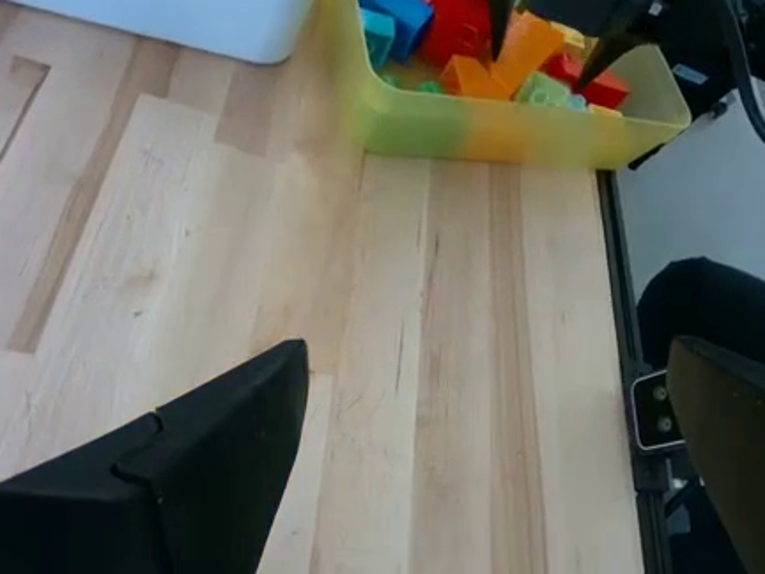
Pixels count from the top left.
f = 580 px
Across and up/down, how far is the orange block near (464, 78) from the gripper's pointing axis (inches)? The sideways and vertical offset from the gripper's axis to the orange block near (464, 78) is 0.2 inches right and 1.5 inches up.
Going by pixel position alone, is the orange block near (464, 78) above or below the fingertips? The orange block near (464, 78) appears above the fingertips in the picture.
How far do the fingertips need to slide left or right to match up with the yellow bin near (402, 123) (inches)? With respect to the gripper tips, the lateral displacement of the yellow bin near (402, 123) is 1.3 inches left.
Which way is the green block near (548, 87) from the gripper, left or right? In this image, the green block near (548, 87) sits on the gripper's right.
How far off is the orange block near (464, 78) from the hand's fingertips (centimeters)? The orange block near (464, 78) lies roughly 31.6 centimeters from the fingertips.
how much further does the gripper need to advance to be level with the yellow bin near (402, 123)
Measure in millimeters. The forward distance from the fingertips along the tool axis to the yellow bin near (402, 123) is 253 millimeters.
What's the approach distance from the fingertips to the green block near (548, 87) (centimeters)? The gripper's remaining advance to be level with the green block near (548, 87) is 32.8 centimeters.
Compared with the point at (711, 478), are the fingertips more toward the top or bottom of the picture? The fingertips are closer to the top edge than the point at (711, 478).
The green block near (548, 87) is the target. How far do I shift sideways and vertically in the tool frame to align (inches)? To center the green block near (548, 87) on the tool axis, the gripper moves 2.6 inches right and 1.3 inches up.
